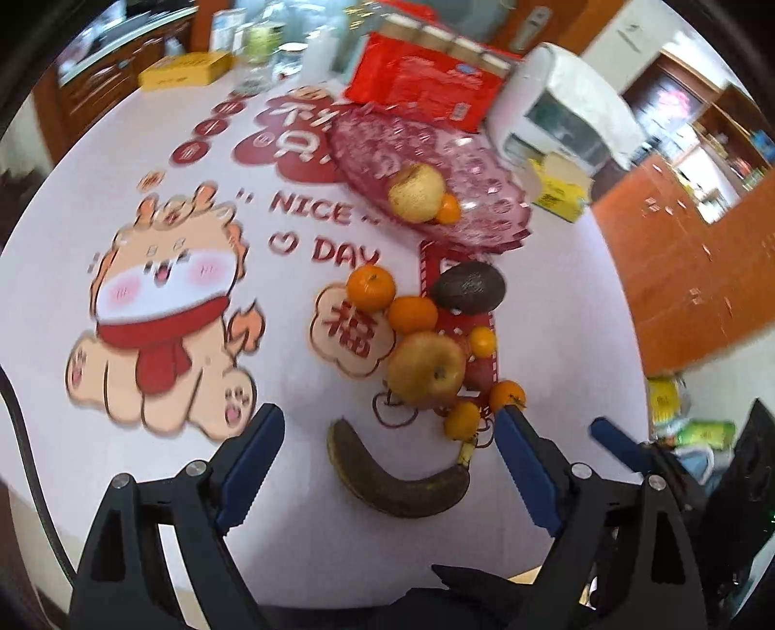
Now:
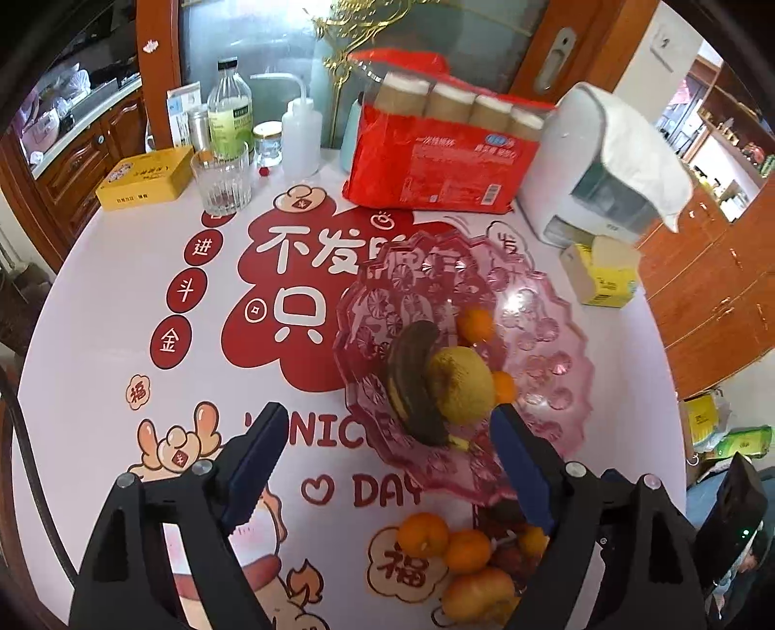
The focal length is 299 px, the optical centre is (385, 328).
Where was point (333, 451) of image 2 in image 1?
[303, 218]
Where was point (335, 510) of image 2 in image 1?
[294, 261]
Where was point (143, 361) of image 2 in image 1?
[162, 163]
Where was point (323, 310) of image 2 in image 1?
[315, 146]
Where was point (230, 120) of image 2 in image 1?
[267, 34]
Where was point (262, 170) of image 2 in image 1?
[282, 75]
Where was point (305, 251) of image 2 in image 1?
[308, 117]
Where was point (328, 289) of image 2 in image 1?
[321, 137]
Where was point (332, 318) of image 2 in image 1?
[320, 150]
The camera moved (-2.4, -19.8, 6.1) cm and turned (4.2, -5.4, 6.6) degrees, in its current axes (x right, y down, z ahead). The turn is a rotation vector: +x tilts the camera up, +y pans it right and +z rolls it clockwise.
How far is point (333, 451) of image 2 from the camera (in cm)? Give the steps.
Match in image 1: (303, 218)
Lens distortion: too large to triangulate
Depth ≈ 25.3 cm
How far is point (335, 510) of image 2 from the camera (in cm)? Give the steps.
Match in image 1: (294, 261)
Lens distortion: too large to triangulate
Depth ≈ 22.8 cm
